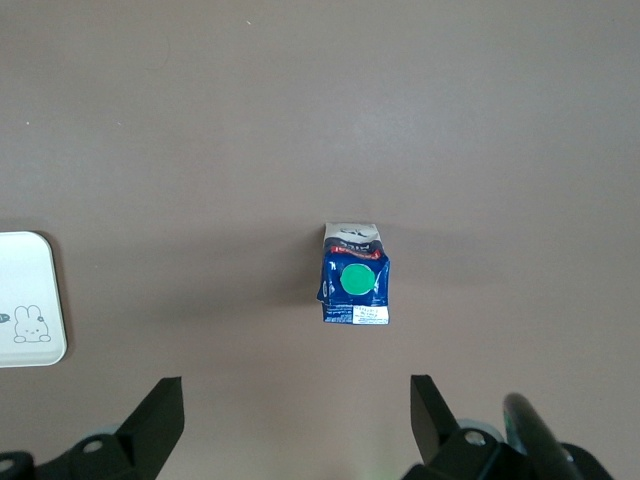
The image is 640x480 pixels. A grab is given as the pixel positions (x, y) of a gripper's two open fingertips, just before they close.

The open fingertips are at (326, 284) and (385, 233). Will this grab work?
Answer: No

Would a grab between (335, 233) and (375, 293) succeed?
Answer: No

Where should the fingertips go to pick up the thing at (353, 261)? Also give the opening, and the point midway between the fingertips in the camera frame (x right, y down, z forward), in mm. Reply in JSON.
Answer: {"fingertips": [[313, 277], [393, 281]], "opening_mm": 90, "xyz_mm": [35, 43, 436]}

